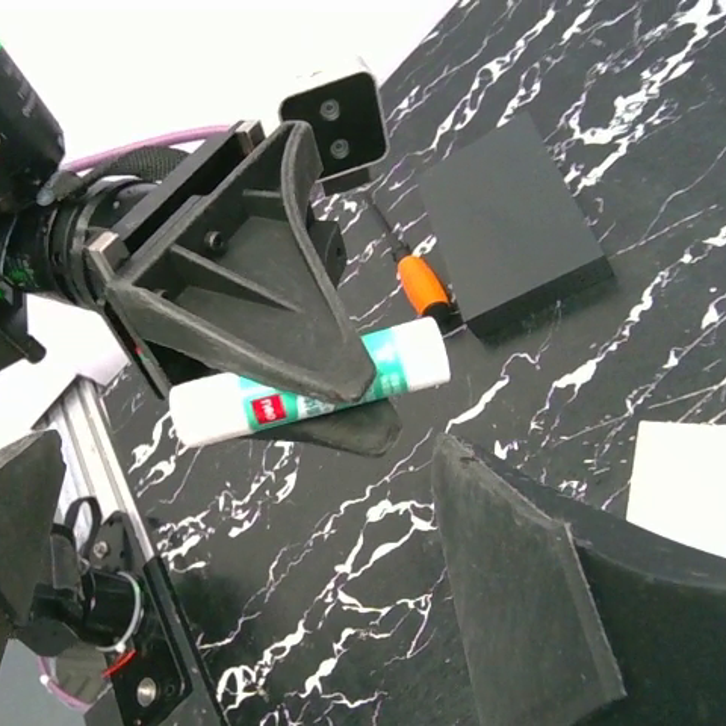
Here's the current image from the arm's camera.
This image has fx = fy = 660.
**Along the approach vector, what's the offset from the TCP to the glue stick?**
32mm.

